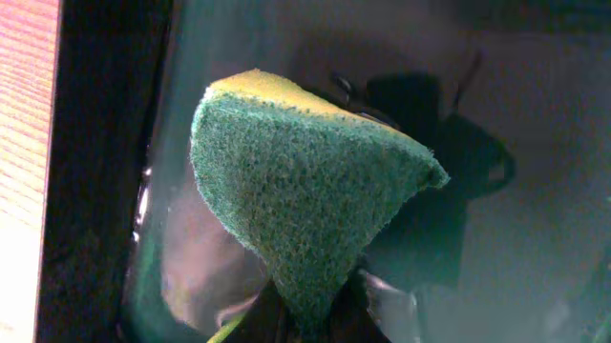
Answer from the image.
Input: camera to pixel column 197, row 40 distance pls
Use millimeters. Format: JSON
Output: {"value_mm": 115}
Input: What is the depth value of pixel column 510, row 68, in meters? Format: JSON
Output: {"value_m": 0.093}
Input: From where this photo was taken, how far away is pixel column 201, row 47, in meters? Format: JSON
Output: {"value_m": 0.115}
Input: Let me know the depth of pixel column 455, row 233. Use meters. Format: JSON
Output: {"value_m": 0.106}
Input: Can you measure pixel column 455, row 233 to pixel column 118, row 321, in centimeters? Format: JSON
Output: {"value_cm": 15.3}
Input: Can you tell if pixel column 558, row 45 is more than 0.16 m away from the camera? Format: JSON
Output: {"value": false}
